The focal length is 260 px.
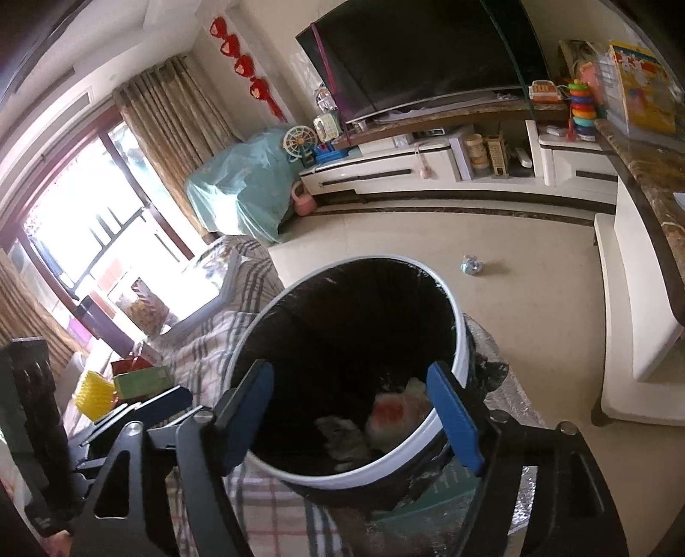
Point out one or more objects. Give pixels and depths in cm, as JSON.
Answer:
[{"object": "small crumpled wad", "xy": [471, 265], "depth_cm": 83.5}]

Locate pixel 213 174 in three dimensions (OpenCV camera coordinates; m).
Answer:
(-1.161, -1.030, 1.886)

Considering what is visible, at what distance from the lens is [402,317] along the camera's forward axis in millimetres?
252

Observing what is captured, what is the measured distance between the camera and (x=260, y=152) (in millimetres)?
1726

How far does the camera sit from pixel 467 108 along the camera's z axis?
0.859 m

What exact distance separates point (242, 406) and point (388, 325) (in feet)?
0.662

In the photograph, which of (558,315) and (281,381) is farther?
(558,315)

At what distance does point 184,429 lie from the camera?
0.062 metres

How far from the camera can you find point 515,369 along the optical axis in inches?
21.87

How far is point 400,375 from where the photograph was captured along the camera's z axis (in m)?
0.273

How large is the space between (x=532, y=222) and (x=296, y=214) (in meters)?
1.656

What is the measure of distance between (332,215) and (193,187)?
1373mm

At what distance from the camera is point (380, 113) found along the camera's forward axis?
125.5cm

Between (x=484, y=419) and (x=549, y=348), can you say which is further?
(x=549, y=348)

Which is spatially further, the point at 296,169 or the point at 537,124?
the point at 296,169

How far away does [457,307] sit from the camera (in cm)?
16.1

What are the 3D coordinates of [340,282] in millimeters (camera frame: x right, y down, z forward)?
(-8, -12, 267)

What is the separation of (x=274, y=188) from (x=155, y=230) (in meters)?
2.697
